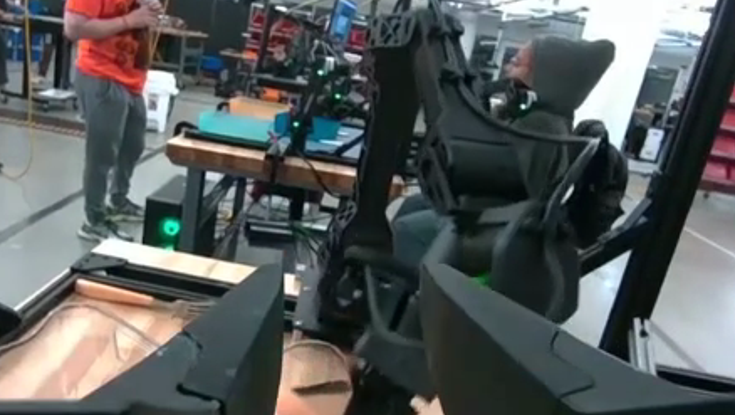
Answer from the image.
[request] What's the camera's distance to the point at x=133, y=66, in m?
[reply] 2.711 m
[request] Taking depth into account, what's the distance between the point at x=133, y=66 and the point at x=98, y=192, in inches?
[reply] 29.2 in
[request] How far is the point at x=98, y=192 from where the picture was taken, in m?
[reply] 2.906 m
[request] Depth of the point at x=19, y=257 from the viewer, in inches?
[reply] 101.5 in
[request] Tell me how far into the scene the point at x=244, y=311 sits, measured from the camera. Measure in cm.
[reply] 8.0 cm
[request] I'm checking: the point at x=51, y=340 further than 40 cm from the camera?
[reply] yep
